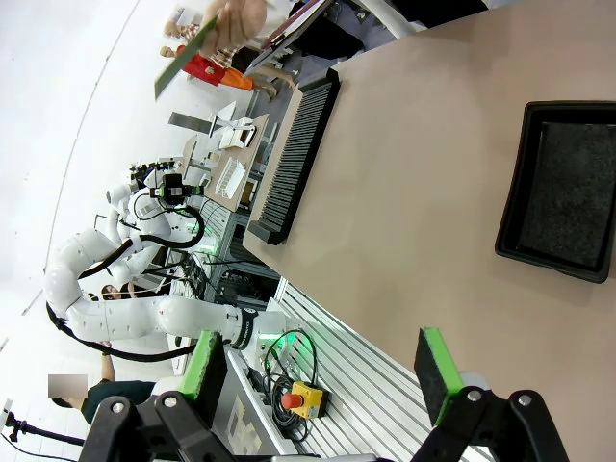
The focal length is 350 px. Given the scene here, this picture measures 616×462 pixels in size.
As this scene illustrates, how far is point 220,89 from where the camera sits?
477.2 cm

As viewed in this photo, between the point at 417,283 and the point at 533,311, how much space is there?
184mm

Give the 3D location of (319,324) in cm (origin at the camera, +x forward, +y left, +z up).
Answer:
(92.3, -2.6, -23.7)

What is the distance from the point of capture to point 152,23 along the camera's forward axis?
3.89m

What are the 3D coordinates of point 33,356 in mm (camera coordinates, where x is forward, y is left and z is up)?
(3067, 3361, -1443)

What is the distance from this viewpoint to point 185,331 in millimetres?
877

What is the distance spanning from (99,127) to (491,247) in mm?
5119

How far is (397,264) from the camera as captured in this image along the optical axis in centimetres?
51.8

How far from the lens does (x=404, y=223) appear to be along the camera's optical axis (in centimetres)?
52.7

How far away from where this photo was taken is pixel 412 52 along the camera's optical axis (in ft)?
2.00

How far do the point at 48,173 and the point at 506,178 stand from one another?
5.36 m

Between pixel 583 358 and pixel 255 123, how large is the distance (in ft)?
6.79

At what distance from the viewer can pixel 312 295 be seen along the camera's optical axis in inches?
27.77

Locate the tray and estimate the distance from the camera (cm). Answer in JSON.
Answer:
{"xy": [563, 192], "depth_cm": 29.7}

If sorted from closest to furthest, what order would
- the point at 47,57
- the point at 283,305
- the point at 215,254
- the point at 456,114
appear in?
the point at 456,114
the point at 283,305
the point at 215,254
the point at 47,57

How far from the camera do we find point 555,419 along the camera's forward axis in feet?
0.81

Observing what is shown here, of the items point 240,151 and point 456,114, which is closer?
point 456,114

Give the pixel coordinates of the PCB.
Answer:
(184, 59)

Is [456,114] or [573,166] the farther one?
[456,114]
